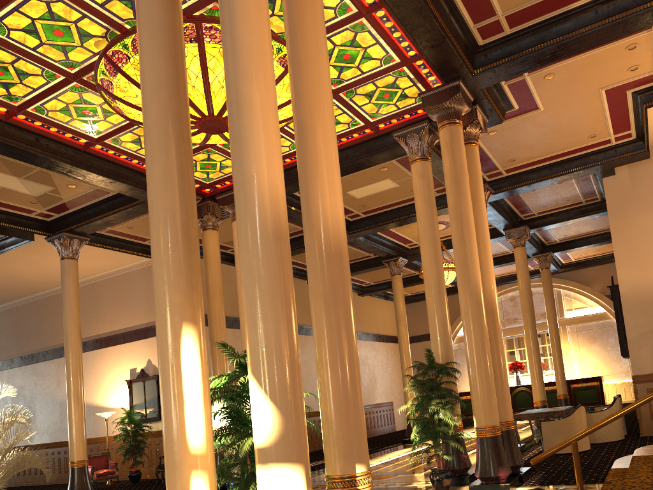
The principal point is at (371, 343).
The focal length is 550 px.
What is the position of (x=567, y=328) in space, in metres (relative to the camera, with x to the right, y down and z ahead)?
(8.38, -0.63, 23.51)

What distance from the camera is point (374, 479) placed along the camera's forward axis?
1033cm

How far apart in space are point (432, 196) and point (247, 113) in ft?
19.3

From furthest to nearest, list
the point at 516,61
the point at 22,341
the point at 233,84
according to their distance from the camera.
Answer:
the point at 22,341 → the point at 516,61 → the point at 233,84

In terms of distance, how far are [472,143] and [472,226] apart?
1729mm

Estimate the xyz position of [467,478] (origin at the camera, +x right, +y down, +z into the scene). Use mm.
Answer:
(1522, 2077, 8534)

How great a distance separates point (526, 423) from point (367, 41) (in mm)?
15685

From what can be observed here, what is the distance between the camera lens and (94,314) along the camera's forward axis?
56.5ft

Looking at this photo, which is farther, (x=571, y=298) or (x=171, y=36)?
(x=571, y=298)

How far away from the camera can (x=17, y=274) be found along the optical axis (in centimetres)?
1622

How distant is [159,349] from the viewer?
4005 mm

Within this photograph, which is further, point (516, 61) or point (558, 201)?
point (558, 201)

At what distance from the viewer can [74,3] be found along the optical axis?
6.06 metres

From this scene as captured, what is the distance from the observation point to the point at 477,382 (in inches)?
306

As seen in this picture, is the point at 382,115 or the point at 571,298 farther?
the point at 571,298

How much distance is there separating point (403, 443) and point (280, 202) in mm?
14145

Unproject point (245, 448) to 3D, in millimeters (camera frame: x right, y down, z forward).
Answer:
(-950, 811, 4287)

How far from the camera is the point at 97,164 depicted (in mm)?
9607

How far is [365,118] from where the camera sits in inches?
367

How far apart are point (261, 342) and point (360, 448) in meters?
1.24

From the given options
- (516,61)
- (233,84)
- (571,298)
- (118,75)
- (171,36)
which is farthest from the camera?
(571,298)

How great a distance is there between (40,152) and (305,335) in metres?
11.3

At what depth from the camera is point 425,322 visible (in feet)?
87.5
